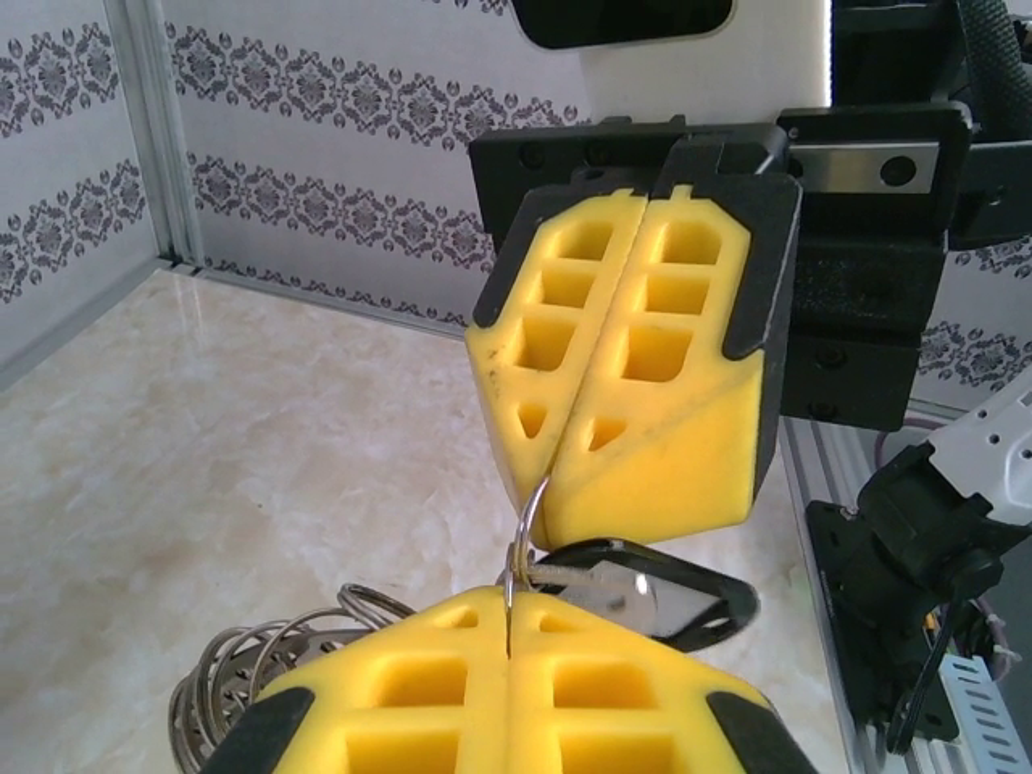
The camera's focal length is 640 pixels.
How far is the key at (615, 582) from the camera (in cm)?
10.6
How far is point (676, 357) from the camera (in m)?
0.101
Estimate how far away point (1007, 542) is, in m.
0.396
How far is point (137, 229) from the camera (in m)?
0.729
